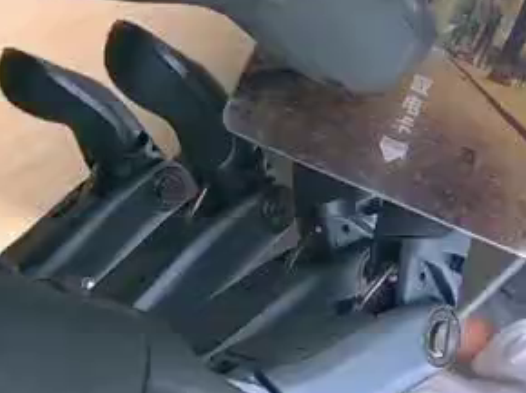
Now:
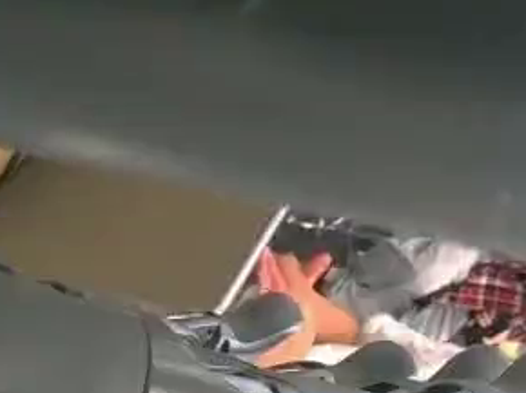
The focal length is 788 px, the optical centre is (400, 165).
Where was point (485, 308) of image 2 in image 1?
out of view
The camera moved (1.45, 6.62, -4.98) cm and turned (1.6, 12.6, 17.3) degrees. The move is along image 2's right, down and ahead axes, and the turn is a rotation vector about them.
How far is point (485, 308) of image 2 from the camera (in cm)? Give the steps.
Same point in image 1: out of view, so can't triangulate
Estimated depth ≈ 276.1 cm
